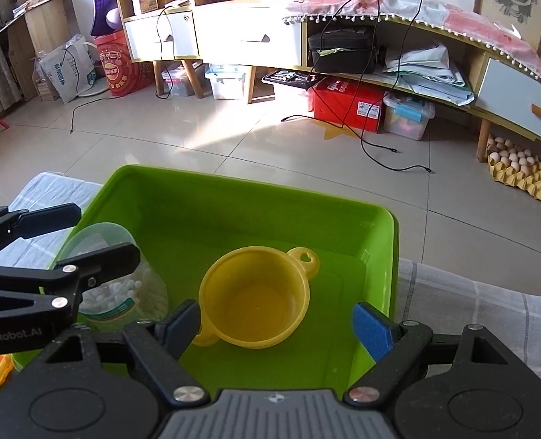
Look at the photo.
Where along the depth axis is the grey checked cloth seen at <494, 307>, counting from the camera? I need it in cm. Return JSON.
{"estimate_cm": 22.2}
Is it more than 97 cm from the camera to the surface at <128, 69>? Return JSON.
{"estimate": true}
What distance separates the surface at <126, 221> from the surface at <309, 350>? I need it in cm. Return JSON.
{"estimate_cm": 21.1}
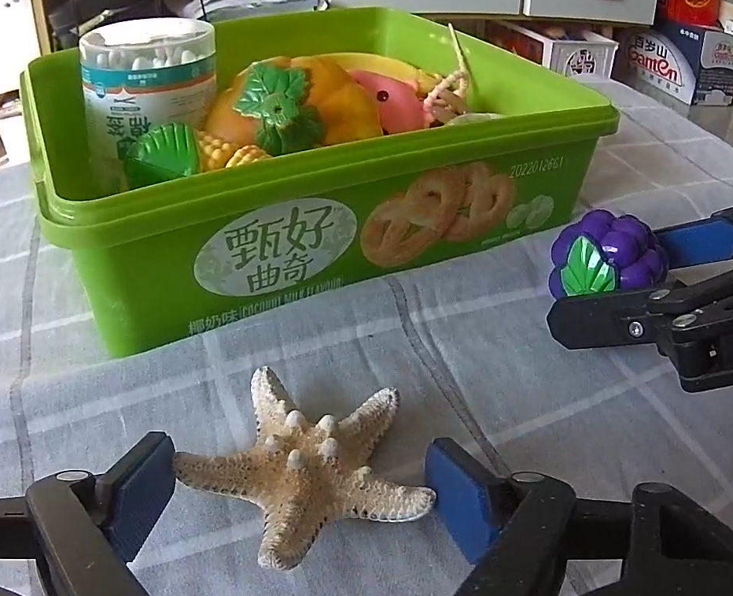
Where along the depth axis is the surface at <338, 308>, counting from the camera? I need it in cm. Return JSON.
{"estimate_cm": 22.1}
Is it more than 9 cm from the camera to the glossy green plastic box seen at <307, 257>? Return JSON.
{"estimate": true}
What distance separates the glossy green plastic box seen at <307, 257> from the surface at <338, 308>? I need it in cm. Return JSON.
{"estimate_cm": 2.4}
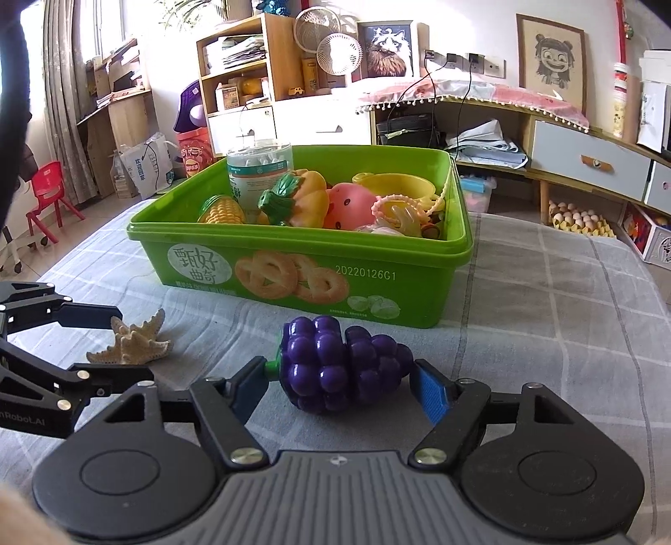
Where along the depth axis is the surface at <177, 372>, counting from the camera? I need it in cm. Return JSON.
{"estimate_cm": 17.8}
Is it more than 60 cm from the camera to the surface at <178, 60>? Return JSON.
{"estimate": true}
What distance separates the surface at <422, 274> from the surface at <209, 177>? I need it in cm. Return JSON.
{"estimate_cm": 25.6}
